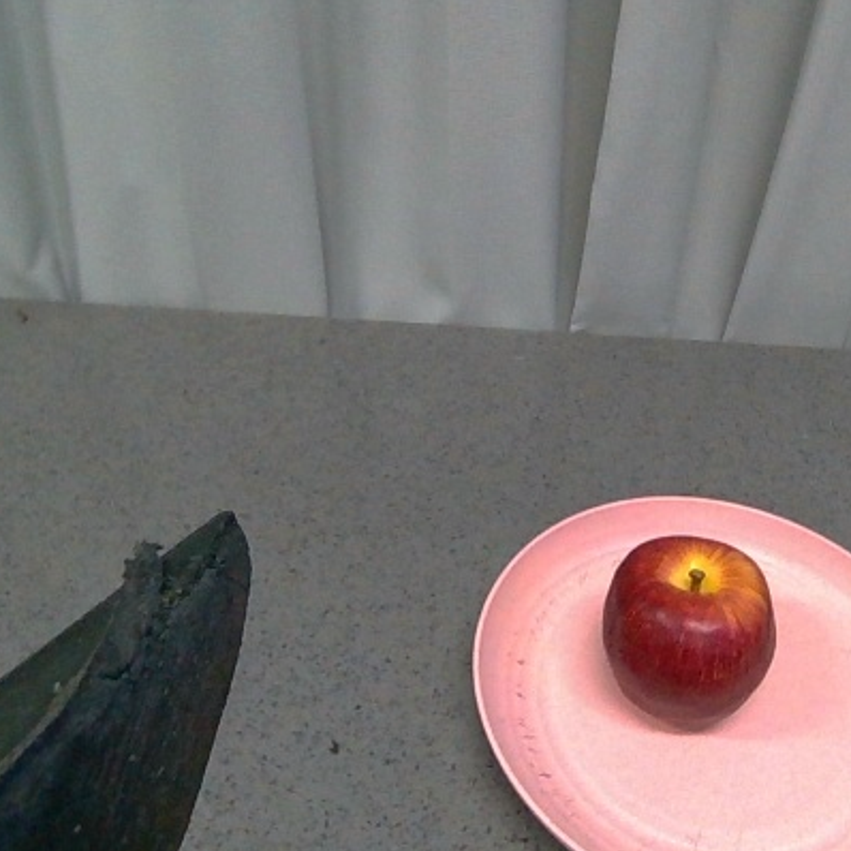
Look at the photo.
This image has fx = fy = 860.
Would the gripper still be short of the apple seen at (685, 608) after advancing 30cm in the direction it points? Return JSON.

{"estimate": false}

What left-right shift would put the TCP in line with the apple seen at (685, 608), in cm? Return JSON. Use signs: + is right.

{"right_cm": 6.2}

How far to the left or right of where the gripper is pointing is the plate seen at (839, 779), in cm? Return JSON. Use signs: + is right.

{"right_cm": 13.3}

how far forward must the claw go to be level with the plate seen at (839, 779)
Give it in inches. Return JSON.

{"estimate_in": 6.2}

